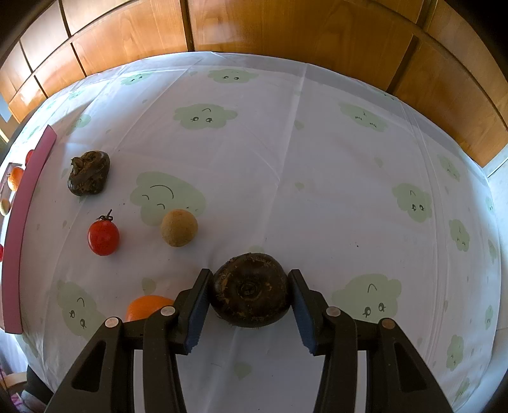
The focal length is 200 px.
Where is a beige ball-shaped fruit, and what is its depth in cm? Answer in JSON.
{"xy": [179, 226], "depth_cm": 11.4}
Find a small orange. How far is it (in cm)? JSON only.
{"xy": [144, 306], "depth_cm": 9.0}
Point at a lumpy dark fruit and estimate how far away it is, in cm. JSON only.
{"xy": [89, 173], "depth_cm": 12.3}
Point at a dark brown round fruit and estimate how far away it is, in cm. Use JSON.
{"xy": [250, 295], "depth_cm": 9.7}
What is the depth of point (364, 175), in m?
0.154
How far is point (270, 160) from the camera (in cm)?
15.4
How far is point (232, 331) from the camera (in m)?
0.107
